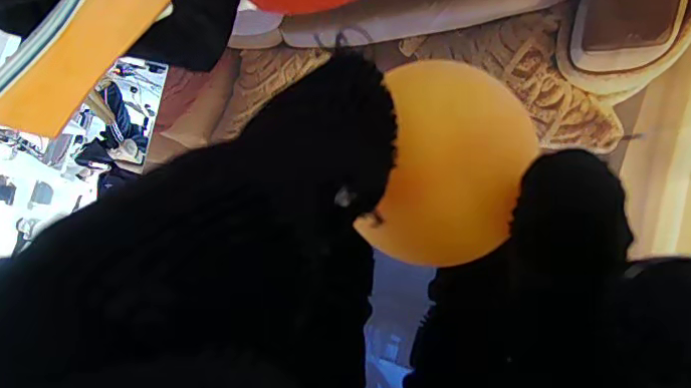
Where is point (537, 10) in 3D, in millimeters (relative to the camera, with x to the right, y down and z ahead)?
(208, -197, 586)

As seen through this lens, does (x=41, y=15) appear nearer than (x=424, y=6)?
Yes

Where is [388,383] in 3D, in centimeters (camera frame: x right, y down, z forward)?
(4.6, 20.0, 56.4)

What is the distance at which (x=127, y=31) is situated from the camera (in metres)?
0.199

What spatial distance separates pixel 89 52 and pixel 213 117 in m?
0.784

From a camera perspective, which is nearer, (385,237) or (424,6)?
(385,237)

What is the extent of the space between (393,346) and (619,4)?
408mm

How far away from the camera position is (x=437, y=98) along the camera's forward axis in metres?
0.111

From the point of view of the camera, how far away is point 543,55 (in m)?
0.562

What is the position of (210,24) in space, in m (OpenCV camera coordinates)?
(-0.046, -0.058, 0.197)

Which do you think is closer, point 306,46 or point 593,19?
point 593,19

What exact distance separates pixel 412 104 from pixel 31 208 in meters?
3.417

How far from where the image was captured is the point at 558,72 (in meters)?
0.541

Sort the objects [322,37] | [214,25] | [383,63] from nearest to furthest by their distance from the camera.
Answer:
1. [214,25]
2. [383,63]
3. [322,37]

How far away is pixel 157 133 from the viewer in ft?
3.244

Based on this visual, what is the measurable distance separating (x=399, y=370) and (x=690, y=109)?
365 mm

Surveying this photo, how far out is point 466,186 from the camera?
10.9 cm

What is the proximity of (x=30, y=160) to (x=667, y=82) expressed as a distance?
304.8cm

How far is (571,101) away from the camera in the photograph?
1.708 feet

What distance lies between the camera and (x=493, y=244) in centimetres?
11.4

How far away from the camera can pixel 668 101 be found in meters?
0.458

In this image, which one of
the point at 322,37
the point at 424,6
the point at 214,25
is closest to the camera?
the point at 214,25

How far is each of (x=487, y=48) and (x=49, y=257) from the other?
1.997ft
